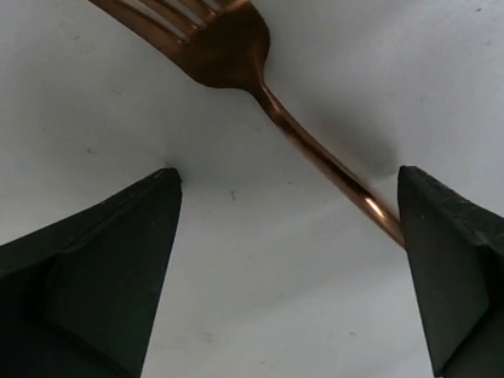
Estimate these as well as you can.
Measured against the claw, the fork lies left.
